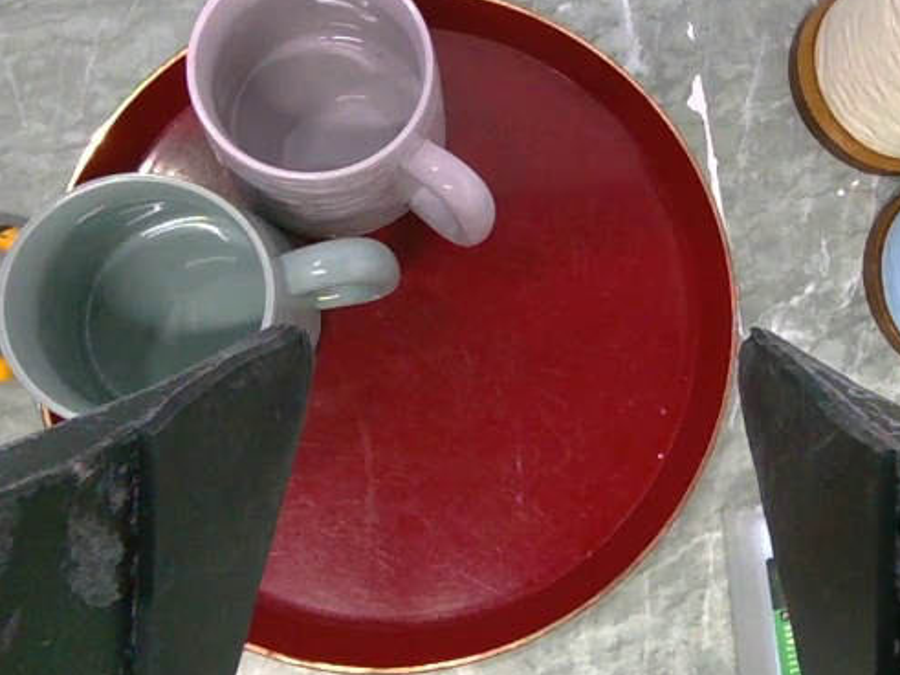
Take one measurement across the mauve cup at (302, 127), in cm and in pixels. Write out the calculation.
True size ≈ 8.4 cm
Opposite edges: (220, 159), (438, 75)
Size in pixels = √((438 − 220)² + (159 − 75)²) = 234 px
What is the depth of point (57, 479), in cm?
7.6
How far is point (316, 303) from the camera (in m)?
0.305
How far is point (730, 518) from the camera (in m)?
0.372
